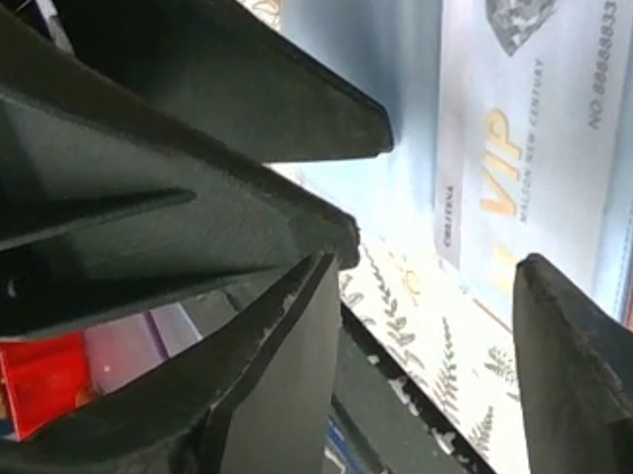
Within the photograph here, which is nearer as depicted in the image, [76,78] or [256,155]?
[76,78]

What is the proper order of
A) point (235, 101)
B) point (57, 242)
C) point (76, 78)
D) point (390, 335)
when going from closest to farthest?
point (76, 78) → point (57, 242) → point (235, 101) → point (390, 335)

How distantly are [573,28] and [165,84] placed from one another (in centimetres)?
10.6

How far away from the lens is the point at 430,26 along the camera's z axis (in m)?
0.19

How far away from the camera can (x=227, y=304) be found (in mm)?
416

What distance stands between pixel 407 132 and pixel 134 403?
0.455 feet

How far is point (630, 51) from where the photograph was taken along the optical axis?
0.449ft

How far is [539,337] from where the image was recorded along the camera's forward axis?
0.11 meters

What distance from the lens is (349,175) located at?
0.26 meters

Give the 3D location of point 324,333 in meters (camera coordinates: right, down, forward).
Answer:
(0.002, 0.014, 0.130)

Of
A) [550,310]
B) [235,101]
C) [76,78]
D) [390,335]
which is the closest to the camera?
[550,310]

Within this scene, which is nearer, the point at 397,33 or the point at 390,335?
the point at 397,33

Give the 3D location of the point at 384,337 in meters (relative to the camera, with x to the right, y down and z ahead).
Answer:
(0.024, 0.033, 0.283)

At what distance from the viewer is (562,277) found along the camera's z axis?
0.12 meters

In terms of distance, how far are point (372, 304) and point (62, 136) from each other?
141mm

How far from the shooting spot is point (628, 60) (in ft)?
0.45

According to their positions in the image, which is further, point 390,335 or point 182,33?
point 390,335

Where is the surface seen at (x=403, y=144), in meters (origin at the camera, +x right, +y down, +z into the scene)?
(0.023, -0.024, 0.216)

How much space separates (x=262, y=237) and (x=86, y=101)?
1.69 inches

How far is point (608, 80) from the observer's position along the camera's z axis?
0.472 ft

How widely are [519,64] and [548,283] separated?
62 mm

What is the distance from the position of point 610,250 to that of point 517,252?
1.20 inches

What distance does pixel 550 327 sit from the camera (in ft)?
0.34
